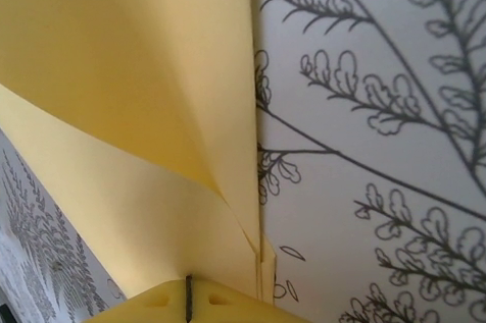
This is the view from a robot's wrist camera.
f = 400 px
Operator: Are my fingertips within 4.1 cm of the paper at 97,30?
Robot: no
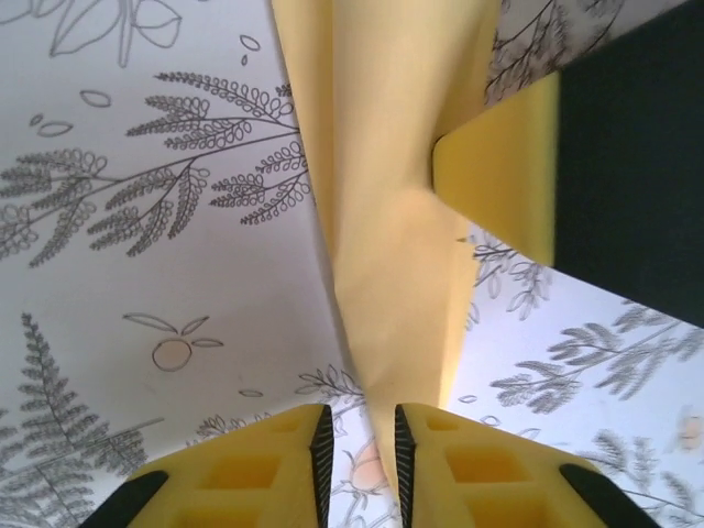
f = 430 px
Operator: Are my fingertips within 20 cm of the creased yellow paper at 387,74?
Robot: yes
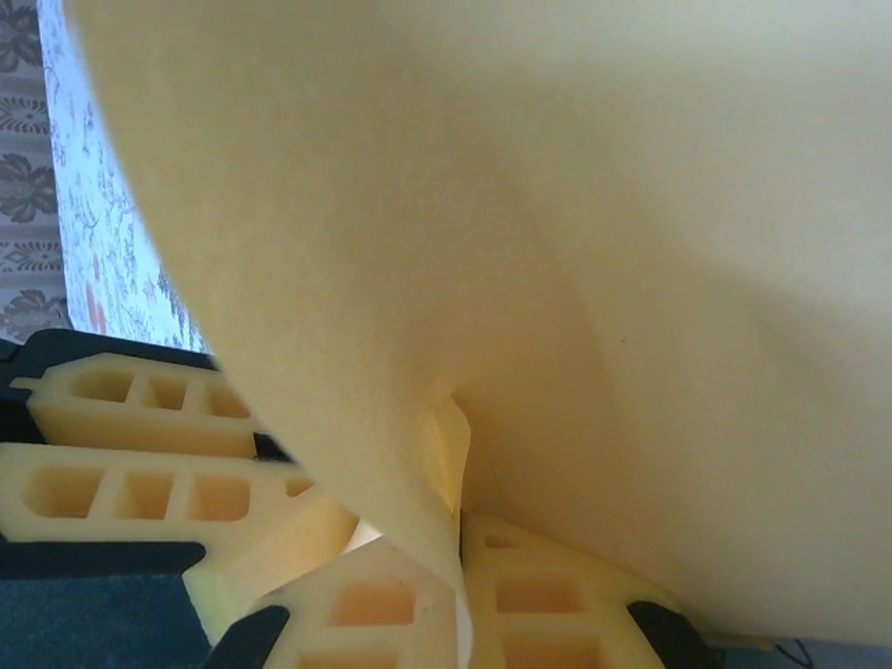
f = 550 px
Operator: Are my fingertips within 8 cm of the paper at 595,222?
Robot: yes
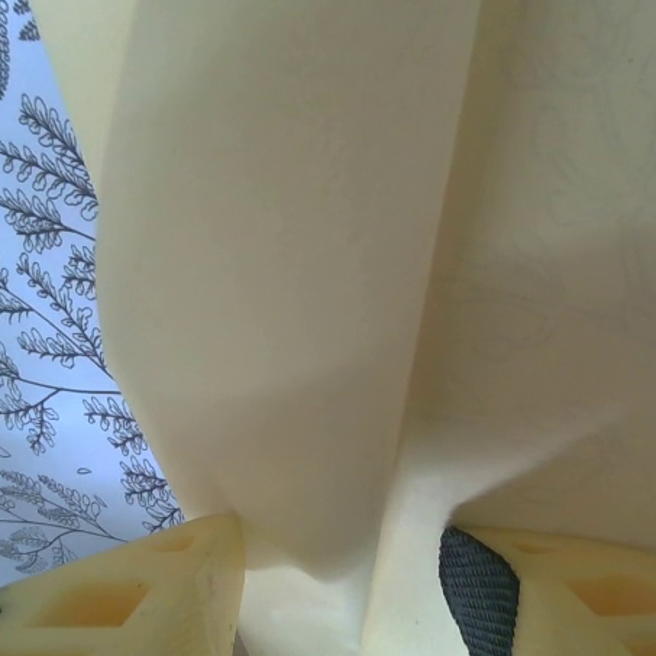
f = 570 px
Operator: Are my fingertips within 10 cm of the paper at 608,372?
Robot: yes
